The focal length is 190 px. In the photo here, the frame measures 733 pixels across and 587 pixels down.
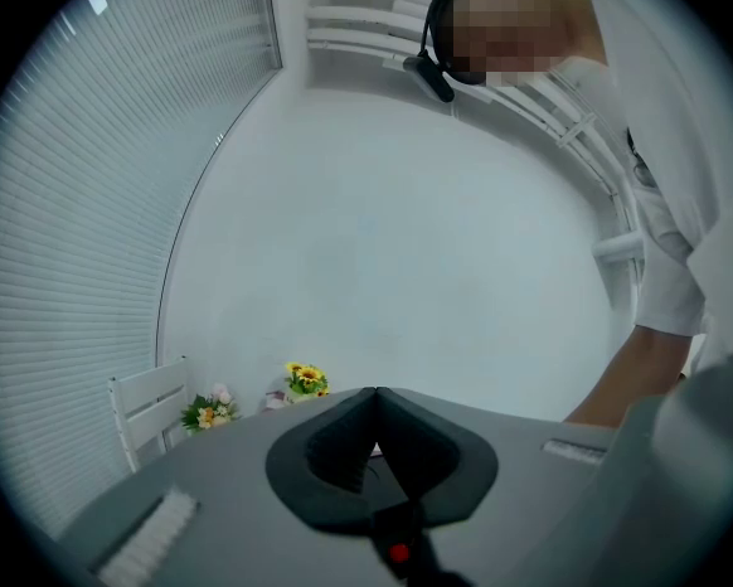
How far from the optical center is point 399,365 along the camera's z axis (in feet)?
2.699

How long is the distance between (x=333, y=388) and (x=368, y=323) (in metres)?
0.338

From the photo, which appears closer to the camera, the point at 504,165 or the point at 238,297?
the point at 238,297

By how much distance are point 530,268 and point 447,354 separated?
2.415 ft

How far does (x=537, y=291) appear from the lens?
89.5 centimetres

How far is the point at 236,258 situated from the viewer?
0.775m

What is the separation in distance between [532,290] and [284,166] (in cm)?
151.7

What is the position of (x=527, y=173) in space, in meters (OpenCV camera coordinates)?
(1.097, -0.846, 0.932)

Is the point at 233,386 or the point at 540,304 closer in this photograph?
the point at 233,386

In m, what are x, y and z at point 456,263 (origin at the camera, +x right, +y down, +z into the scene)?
(0.442, -0.148, 0.871)

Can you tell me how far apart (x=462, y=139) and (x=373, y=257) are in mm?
985

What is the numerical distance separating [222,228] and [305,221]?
406mm

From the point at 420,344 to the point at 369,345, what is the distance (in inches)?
9.17

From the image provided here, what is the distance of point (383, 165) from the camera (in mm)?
866

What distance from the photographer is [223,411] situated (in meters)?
0.522

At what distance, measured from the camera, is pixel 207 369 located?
0.730 metres

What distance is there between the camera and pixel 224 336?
2.480 feet

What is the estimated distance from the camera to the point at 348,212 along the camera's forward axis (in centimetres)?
84.3

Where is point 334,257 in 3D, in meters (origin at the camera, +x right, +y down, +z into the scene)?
(-0.143, -0.159, 0.829)

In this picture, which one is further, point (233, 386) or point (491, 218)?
point (491, 218)

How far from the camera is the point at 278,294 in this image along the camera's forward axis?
31.44 inches
